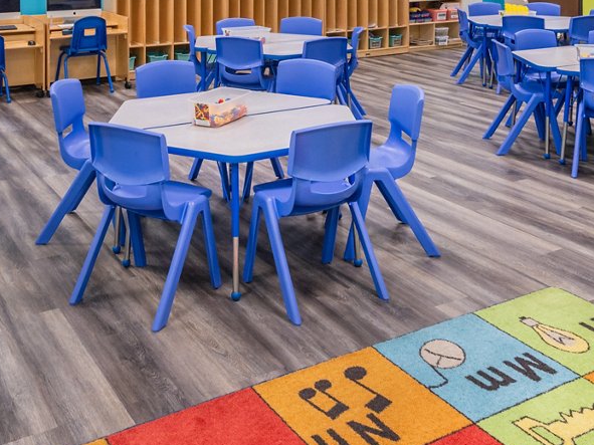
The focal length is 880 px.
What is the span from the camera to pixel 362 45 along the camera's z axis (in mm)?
11712

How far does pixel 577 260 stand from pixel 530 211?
0.87 metres

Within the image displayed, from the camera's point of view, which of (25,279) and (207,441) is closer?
(207,441)

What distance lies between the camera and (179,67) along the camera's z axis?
5628mm

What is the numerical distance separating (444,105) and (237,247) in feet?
15.9

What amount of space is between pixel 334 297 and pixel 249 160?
0.75 metres

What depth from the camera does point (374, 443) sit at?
9.33ft

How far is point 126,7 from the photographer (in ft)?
32.3

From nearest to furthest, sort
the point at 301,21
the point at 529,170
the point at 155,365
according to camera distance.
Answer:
the point at 155,365
the point at 529,170
the point at 301,21

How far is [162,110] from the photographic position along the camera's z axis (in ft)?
15.4

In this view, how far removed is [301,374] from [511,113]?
5203mm

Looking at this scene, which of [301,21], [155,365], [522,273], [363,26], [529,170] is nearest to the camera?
[155,365]

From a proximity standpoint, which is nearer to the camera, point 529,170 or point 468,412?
point 468,412

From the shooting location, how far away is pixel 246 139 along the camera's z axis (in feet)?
13.3

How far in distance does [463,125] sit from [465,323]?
165 inches

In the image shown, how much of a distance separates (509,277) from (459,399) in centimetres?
126

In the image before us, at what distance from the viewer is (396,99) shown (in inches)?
183

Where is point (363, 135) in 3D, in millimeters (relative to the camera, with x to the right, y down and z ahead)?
(293, -384, 3852)

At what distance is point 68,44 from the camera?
952 cm

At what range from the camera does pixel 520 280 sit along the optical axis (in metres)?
4.15

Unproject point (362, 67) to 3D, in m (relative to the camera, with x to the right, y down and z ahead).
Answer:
(0.81, -1.90, 10.76)

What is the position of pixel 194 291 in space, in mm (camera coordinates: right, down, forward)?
(-464, 319, 4175)

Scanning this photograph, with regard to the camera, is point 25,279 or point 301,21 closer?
point 25,279
